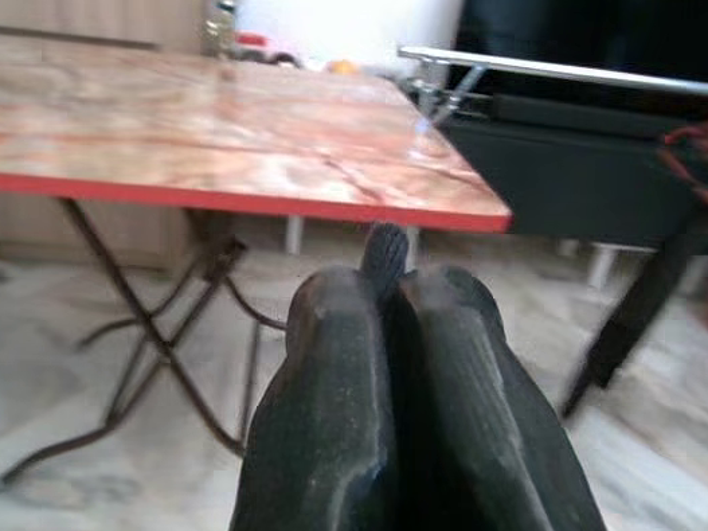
(1) Please tell me the depth of the surface at (364, 190) as seen from the camera. No need to be exact. Tell me briefly.
Solution: Around 56cm.
(2) Would you say the surface at (285, 371) lies more than 10cm from where the camera is? True or false?
Solution: false
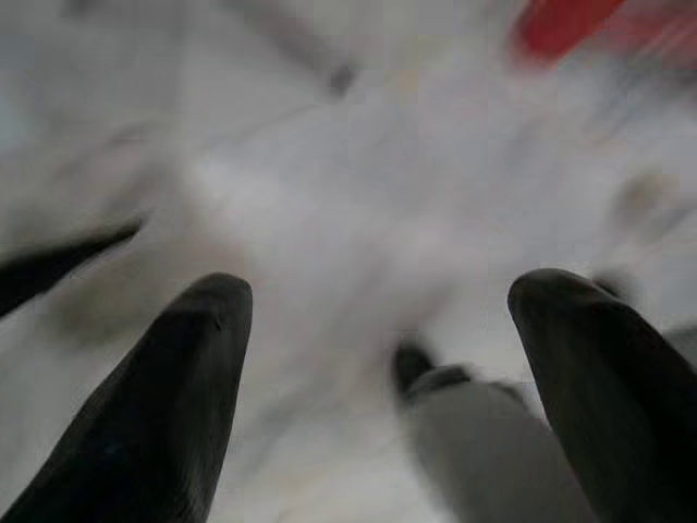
(3) Please tell me the depth of the surface at (585, 330) as seen from the camera. No need to be exact. Tell me briefly.
Solution: Around 7cm.
(4) Would you say the surface at (142, 102) lies more than 45cm from where the camera is? True or false?
Solution: true
